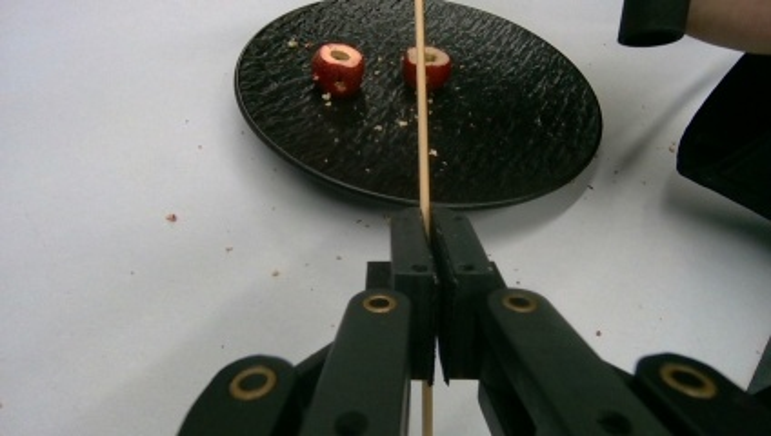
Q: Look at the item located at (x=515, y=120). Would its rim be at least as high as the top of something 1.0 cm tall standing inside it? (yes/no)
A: Yes.
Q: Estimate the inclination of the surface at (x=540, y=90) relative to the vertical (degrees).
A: About 73°.
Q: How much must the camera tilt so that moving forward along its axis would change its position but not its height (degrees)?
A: About 51°.
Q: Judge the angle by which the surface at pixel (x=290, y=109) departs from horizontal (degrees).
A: About 16°.
